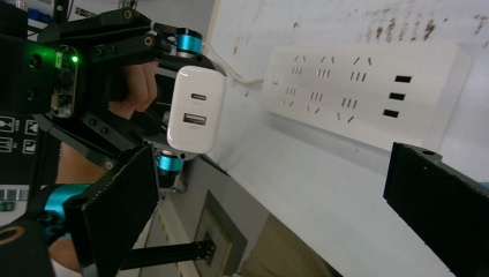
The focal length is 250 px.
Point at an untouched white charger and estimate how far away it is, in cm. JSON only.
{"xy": [198, 89], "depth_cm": 13.5}
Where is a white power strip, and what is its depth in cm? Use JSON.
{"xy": [374, 92], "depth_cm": 21.5}
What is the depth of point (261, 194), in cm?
36.8
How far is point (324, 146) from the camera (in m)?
0.29
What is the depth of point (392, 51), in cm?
20.6
